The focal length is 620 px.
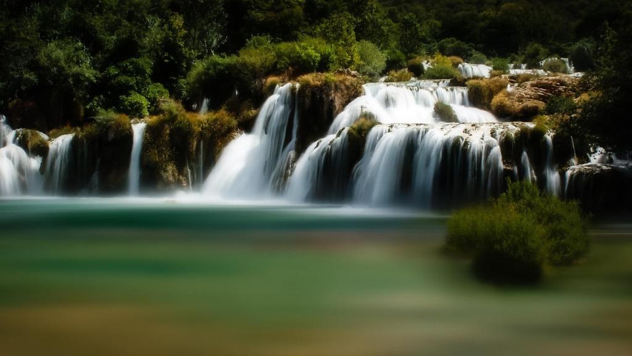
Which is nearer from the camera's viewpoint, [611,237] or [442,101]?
[611,237]

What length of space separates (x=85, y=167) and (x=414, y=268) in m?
23.2

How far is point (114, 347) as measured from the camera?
6031mm

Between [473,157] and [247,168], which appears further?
[247,168]

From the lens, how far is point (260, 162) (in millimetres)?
27219

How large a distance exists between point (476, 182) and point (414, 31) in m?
41.1

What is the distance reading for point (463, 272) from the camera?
9336 mm

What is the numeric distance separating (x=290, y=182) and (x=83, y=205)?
7901mm

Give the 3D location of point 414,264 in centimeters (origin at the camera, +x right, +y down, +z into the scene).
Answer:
(162, 143, 1030)

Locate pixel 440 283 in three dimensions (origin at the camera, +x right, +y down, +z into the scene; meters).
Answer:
(1.75, 1.48, 8.80)

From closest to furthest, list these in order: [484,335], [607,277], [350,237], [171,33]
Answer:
[484,335] < [607,277] < [350,237] < [171,33]

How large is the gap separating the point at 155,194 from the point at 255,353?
76.2 ft

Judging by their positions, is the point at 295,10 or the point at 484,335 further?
the point at 295,10

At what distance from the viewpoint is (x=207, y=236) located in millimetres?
14125

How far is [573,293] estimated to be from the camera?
8.20 meters

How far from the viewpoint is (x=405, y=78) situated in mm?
38156

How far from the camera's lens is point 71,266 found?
10344 millimetres

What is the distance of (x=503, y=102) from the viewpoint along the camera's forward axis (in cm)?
2638

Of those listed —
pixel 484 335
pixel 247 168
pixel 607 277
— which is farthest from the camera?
pixel 247 168

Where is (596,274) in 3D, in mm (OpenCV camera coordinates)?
(4212, 1450, 9383)

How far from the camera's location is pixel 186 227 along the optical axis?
15961 mm

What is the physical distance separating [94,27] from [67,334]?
118ft

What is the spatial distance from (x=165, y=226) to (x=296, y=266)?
6.77 meters
